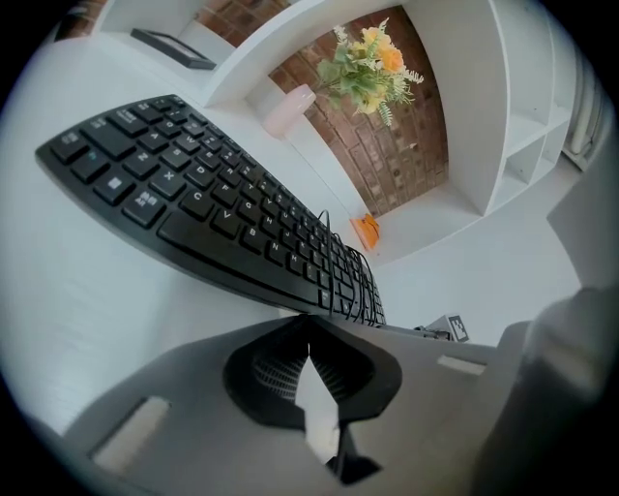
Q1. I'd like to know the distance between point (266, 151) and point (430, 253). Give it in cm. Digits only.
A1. 63.5

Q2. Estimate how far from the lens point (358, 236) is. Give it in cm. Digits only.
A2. 56.9

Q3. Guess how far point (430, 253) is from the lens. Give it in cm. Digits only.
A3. 47.7

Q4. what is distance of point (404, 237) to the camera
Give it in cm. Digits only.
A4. 56.0

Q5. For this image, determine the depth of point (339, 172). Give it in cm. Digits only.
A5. 46.7

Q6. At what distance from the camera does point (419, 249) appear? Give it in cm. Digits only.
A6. 50.6

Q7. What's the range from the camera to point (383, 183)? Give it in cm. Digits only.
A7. 61.1

